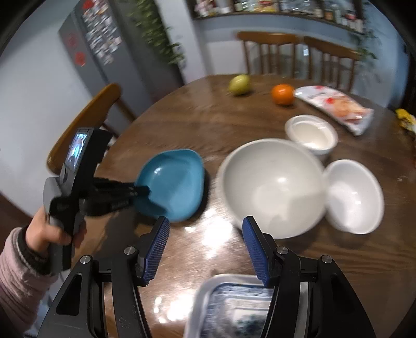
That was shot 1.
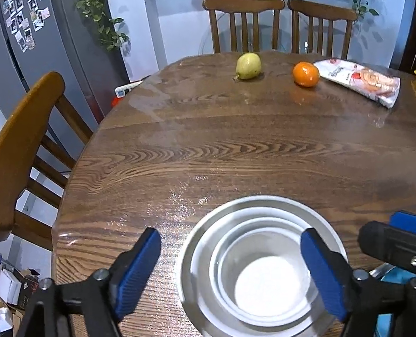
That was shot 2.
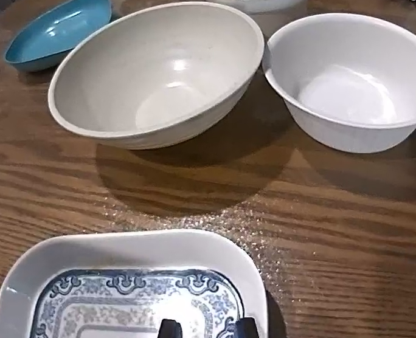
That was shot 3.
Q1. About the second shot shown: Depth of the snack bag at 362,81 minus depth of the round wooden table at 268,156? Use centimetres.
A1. around 5.9 centimeters

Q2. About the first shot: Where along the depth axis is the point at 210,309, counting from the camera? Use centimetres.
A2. around 15.0 centimeters

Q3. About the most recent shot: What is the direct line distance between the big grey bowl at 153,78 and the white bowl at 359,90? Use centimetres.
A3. around 15.4 centimeters

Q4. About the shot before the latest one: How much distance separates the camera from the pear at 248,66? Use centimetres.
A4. around 41.9 centimeters

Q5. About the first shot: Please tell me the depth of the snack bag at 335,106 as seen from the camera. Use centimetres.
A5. around 25.8 centimeters

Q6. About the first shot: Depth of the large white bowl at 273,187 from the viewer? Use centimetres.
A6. around 22.8 centimeters

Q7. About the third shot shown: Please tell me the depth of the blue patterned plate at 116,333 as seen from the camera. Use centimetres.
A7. around 17.2 centimeters

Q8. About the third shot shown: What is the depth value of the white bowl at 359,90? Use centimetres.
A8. around 25.1 centimeters

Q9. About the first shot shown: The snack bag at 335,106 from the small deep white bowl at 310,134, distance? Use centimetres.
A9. around 15.6 centimeters

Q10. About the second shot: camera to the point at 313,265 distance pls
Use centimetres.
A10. around 8.9 centimeters

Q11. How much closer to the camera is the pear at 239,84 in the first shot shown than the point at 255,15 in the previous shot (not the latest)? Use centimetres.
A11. 55.8 centimeters

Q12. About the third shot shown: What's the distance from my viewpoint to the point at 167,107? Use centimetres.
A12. around 27.3 centimeters

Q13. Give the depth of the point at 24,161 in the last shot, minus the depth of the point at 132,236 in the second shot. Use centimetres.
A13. 3.7 centimeters

